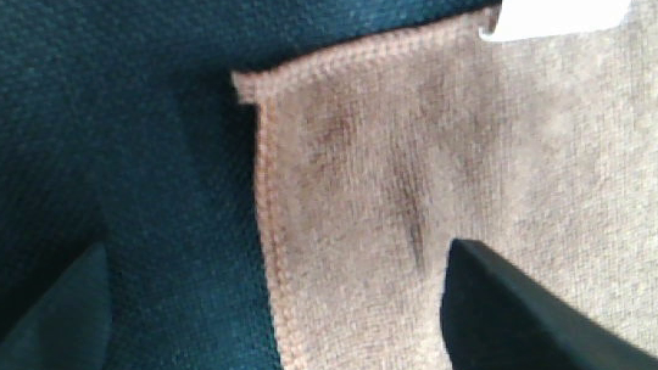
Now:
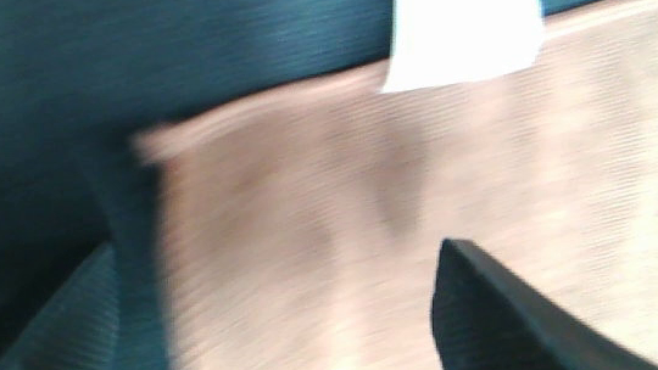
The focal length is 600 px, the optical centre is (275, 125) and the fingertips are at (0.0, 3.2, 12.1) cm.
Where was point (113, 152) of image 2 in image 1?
[212, 92]
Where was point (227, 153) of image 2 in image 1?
[320, 100]
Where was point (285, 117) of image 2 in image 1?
[382, 65]
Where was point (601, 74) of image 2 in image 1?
out of view
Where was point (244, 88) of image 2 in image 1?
[343, 34]
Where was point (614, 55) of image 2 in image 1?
out of view
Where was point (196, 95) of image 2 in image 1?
[294, 40]
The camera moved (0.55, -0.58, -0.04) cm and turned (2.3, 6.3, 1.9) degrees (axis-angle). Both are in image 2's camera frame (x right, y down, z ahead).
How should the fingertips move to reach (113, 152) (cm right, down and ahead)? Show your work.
Same point in image 1: (212, 92)
Lens distortion: small
With the camera's turn undone = (212, 92) rotated by (-2.3, -6.3, -1.9) degrees = (144, 119)
Disparity in y = 119 - 152 = -33 px
Pixels from centre = 119 - 125 = -6 px
Depth = (focal length · move down - pixels from centre · move ahead) / disparity = (600 · (-0.58) - (-6) · (-0.04)) / (-33) = (-348 - 0.24) / (-33) = -348.24 / (-33) = 10.6 cm
Right of the camera = (x - centre x) · depth / focal length = (113 - 275) · 10.6 / 600 = -2.9 cm
Down from the camera = (y - centre y) · depth / focal length = (152 - 125) · 10.6 / 600 = 0.5 cm
Offset = (right, down, depth) - fingertips = (-2.9, 0.5, 10.6) - (0.0, 3.2, 12.1) = (-2.9, -2.7, -1.5) cm
Between the fingers? no
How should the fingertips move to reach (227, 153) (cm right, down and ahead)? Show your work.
Same point in image 1: (320, 100)
Lens distortion: small
With the camera's turn undone = (320, 100) rotated by (-2.3, -6.3, -1.9) degrees = (253, 124)
Disparity in y = 124 - 153 = -29 px
Pixels from centre = 124 - 125 = -1 px
Depth = (focal length · move down - pixels from centre · move ahead) / disparity = (600 · (-0.58) - (-1) · (-0.04)) / (-29) = (-348 - 0.04) / (-29) = -348.04 / (-29) = 12.0 cm
Right of the camera = (x - centre x) · depth / focal length = (227 - 275) · 12.0 / 600 = -1.0 cm
Down from the camera = (y - centre y) · depth / focal length = (153 - 125) · 12.0 / 600 = 0.6 cm
Offset = (right, down, depth) - fingertips = (-1.0, 0.6, 12.0) - (0.0, 3.2, 12.1) = (-1.0, -2.6, -0.1) cm
Between the fingers? no
